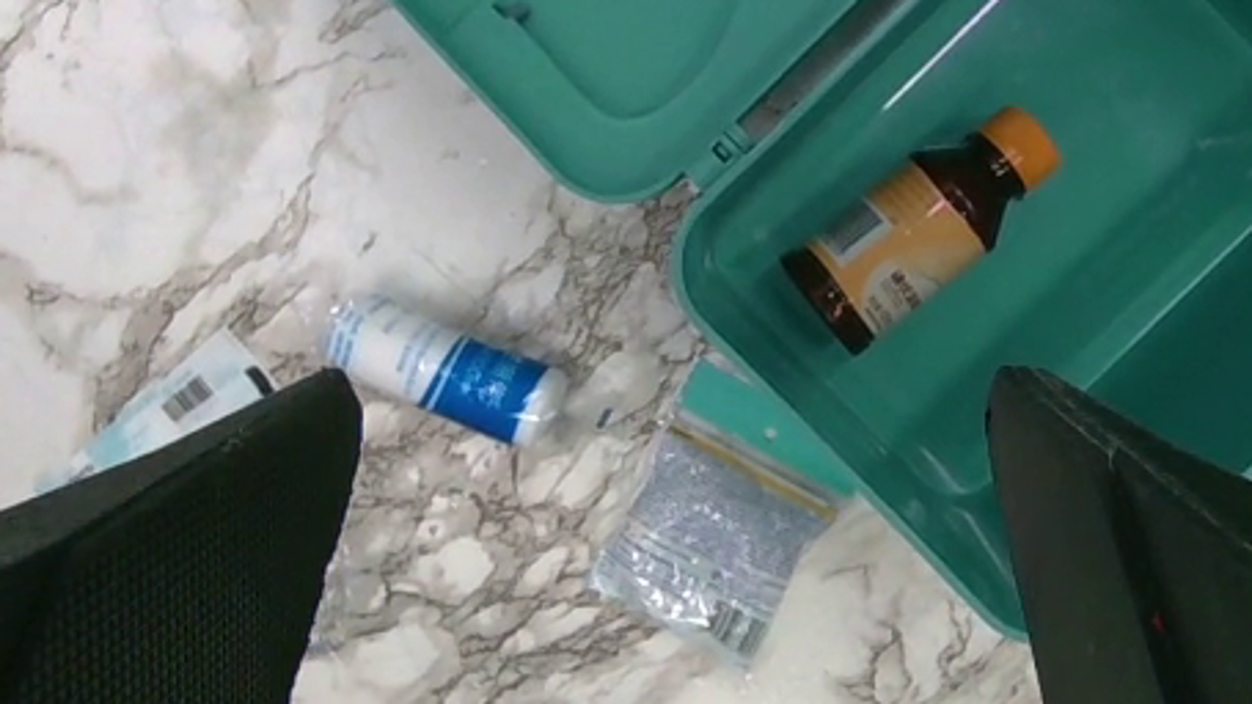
Operator: What gripper opening do I need for the orange-capped bottle (millimeters)? A rough figure will do.
Robot: 40
Operator: Measure the orange-capped bottle for me, longest side. Report lengths in millimeters. A rough figure will do.
Robot: 99
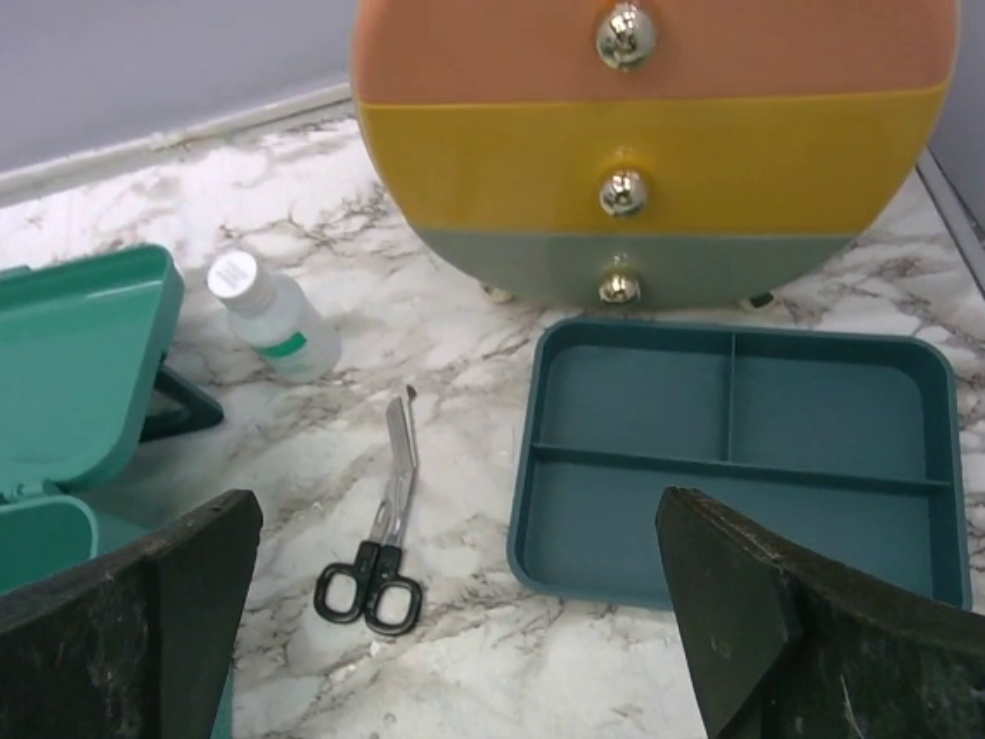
Operator: What gripper opening do I need for the white plastic bottle (millimeters)? A rough figure will do.
Robot: 42
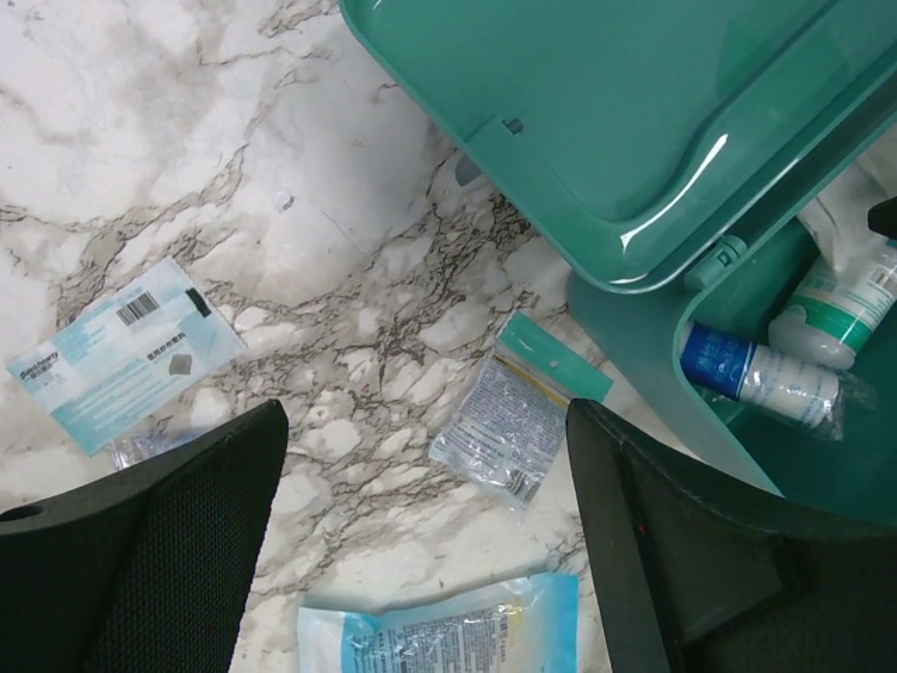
Operator: What gripper opening do I need for the barcode packet at (x=154, y=337) (millimeters)? A rough figure will do.
Robot: 59
